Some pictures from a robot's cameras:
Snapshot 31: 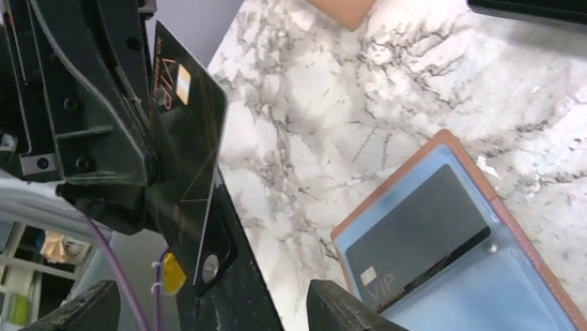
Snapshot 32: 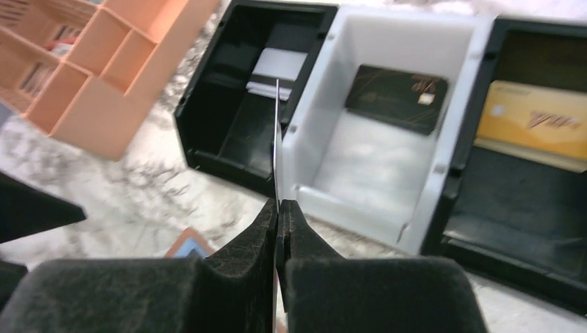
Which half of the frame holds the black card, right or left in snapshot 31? Right.
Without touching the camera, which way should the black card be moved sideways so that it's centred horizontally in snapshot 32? Left.
